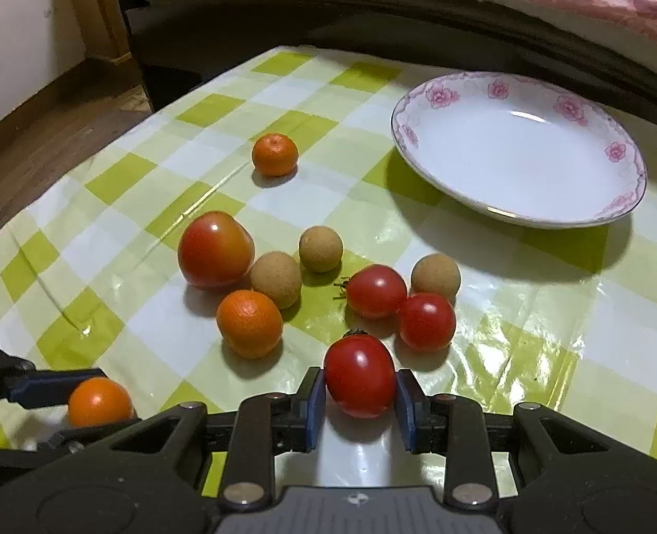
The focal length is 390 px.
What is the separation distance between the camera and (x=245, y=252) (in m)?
0.20

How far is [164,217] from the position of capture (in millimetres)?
259

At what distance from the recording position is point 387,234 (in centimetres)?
22.6

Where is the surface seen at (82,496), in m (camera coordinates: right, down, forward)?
(-0.042, 0.037, 0.046)

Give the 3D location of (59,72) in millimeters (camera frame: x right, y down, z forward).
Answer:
(-1109, -801, 1154)

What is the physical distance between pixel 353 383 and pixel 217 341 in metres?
0.09

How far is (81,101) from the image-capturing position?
3.798 feet

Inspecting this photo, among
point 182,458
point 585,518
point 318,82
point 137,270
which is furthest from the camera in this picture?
point 318,82

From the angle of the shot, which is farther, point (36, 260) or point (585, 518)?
point (36, 260)

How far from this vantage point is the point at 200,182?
27.9cm

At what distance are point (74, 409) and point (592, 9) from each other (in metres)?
0.42

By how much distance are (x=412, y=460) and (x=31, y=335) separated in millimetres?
251

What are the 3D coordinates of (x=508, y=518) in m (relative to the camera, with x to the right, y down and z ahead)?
(0.027, 0.038, 0.046)

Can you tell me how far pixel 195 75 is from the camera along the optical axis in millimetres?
870

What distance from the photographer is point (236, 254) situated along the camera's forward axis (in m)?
0.20

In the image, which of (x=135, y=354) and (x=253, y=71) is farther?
(x=253, y=71)

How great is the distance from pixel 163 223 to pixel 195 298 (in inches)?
2.95

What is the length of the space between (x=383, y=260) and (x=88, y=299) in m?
0.19

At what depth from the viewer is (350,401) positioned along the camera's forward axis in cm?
12.9

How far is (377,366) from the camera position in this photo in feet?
0.43

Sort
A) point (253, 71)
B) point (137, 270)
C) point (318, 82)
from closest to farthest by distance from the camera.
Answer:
point (137, 270) → point (318, 82) → point (253, 71)

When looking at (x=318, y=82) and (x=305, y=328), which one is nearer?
(x=305, y=328)

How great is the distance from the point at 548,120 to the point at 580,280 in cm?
15.3
